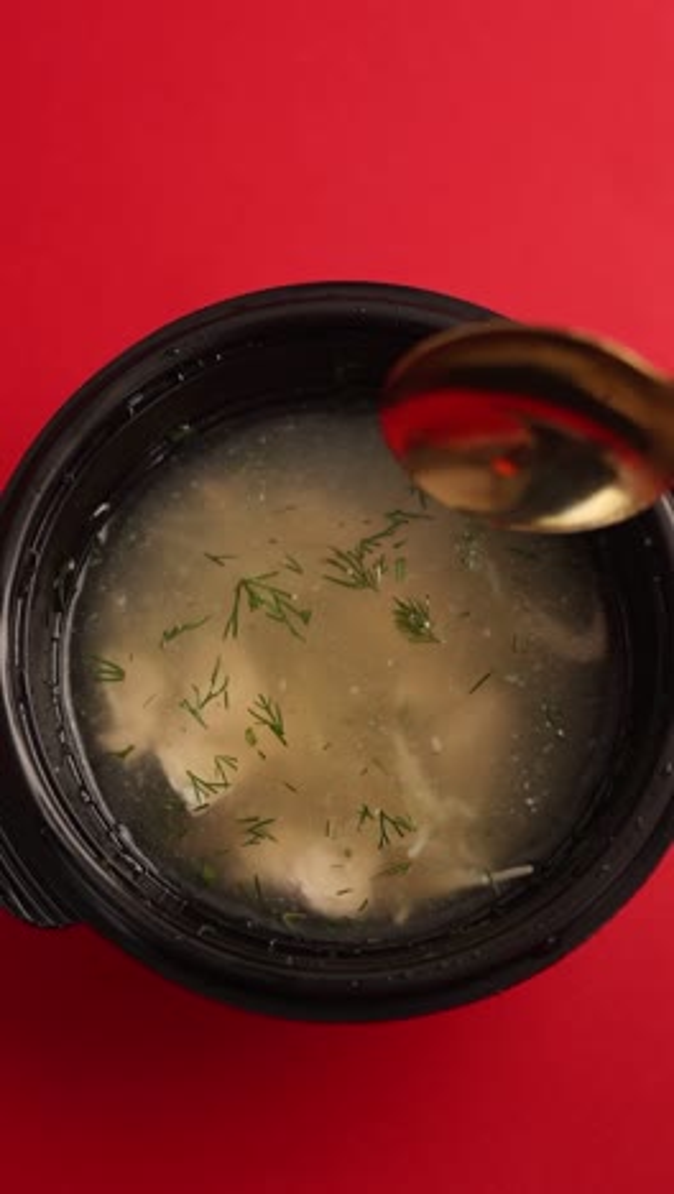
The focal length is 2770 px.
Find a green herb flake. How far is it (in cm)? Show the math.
Position in the image: (266, 605)
Edge pixels: (233, 598), (310, 616)
Span in the image = √((310 - 233)² + (616 - 598)²) = 79 px
Physical span ≈ 1.5 cm
Depth = focal length × physical span / span in the image = 2770 × 1.5 / 79 = 52.6 cm
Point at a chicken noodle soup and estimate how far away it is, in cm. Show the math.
Position in the image: (333, 682)
Edge pixels: (98, 549), (573, 815)
Span in the image = √((573 - 98)² + (815 - 549)²) = 544 px
Physical span ≈ 10.3 cm
Depth = focal length × physical span / span in the image = 2770 × 10.3 / 544 = 52.4 cm
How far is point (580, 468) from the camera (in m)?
0.444
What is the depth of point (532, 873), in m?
0.517
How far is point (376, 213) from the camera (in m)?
0.565
